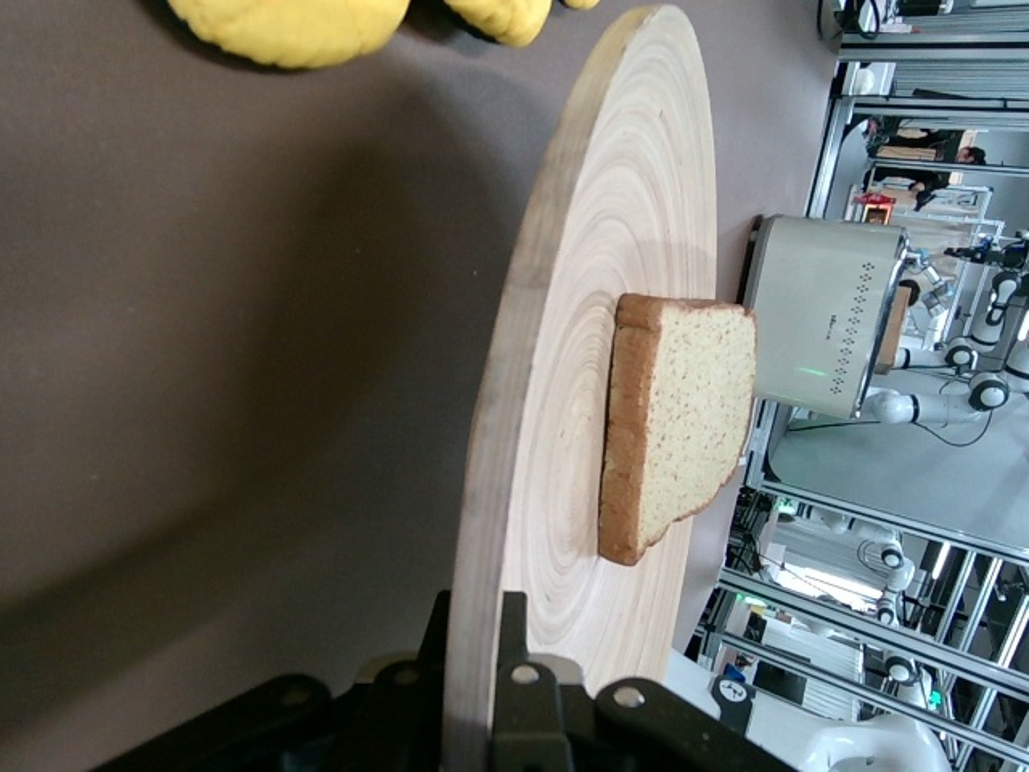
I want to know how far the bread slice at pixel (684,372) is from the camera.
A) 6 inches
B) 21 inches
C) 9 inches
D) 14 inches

C

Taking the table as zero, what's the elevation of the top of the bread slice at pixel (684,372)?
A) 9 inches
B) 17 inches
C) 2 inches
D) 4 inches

D

